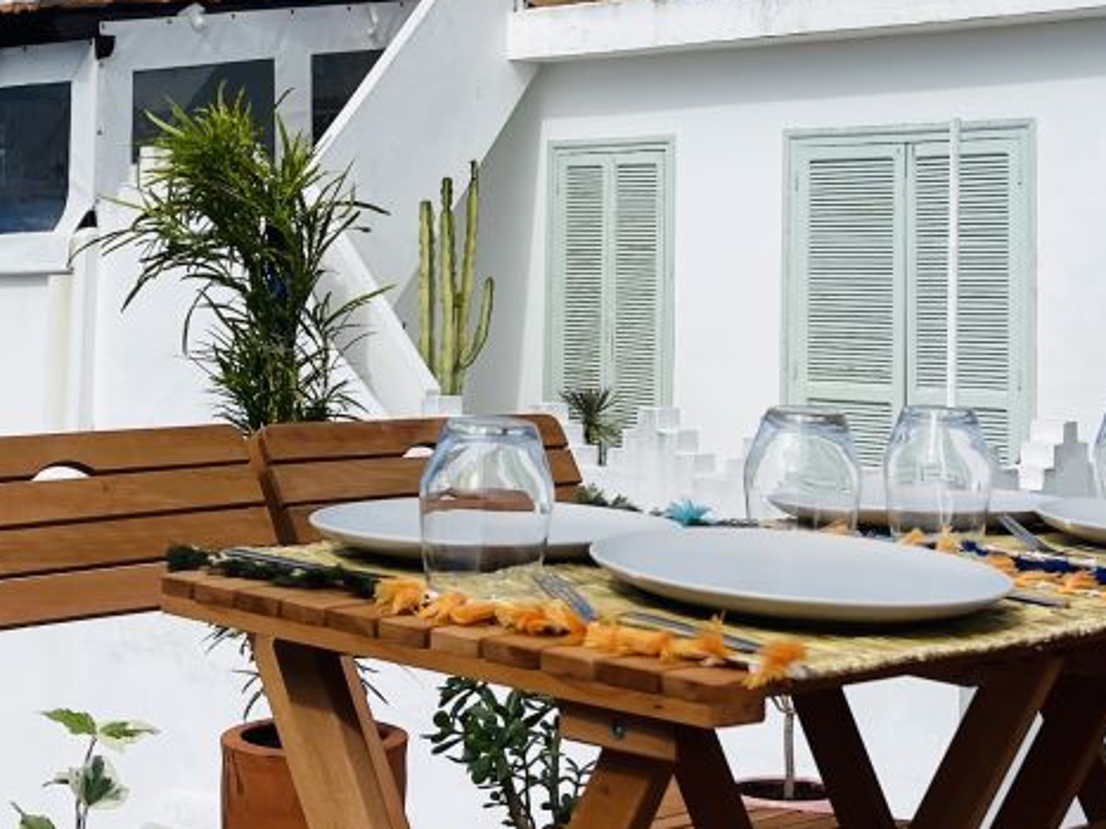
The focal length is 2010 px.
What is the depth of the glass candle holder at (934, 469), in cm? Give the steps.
Endpoints: (940, 405), (940, 533)
Actual span ≈ 18.5 cm
Span in pixels = 533 - 405 = 128 px
Depth = focal length * actual span / span in pixels = 2010 * 18.5 / 128 = 290.5 cm
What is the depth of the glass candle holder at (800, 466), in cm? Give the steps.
Endpoints: (800, 406), (800, 524)
Actual span ≈ 16.8 cm
Span in pixels = 524 - 406 = 118 px
Depth = focal length * actual span / span in pixels = 2010 * 16.8 / 118 = 286.2 cm
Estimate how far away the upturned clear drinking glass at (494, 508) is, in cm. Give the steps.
Endpoints: (486, 416), (486, 574)
Actual span ≈ 18.8 cm
Span in pixels = 574 - 416 = 158 px
Depth = focal length * actual span / span in pixels = 2010 * 18.8 / 158 = 239.2 cm
